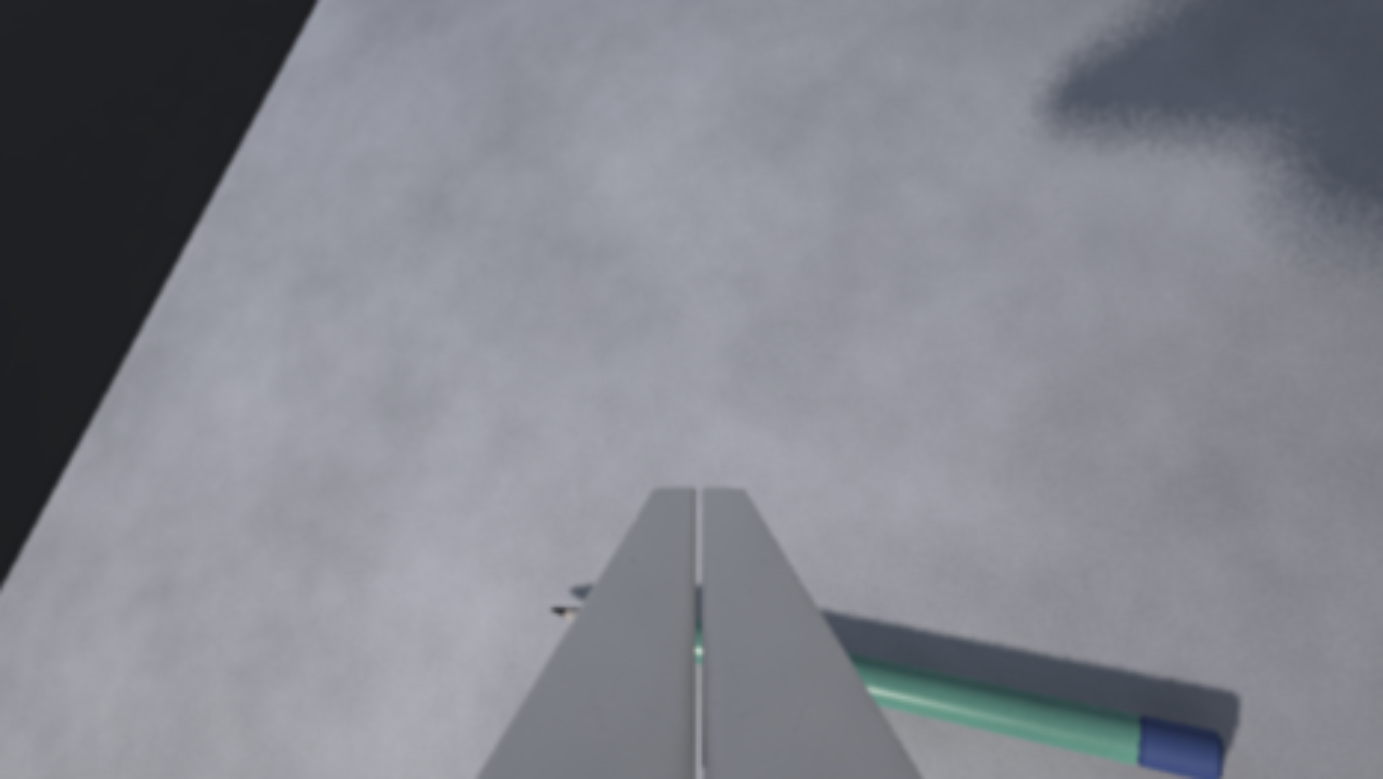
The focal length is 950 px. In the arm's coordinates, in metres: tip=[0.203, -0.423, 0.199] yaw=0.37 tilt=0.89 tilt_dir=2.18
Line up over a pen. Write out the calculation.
Pen: pixel (1035, 715)
Where the gripper would land if lowered straight down: (819, 599)
Offset right in the picture ~ 0.044 m
Offset up in the picture ~ -0.025 m
Picture right, in the arm's axes = (cos(yaw), sin(yaw)) = (cos(0.37), sin(0.37)) = (0.932, 0.362)
Picture up, in the arm's axes = (-sin(yaw), cos(yaw)) = (-0.362, 0.932)
Move = offset right * picture right + offset up * picture up = 0.044 * (0.932, 0.362) + (-0.025) * (-0.362, 0.932) = (0.050, -0.007) m
Target = tip + move = (0.203, -0.423) + (0.050, -0.007) = (0.253, -0.430) m
Distance to move = sqrt(0.050**2 + (-0.007)**2) = 0.050 m
Lined up before the move (within 0.02 m)? 0.050 >= 0.02, so no
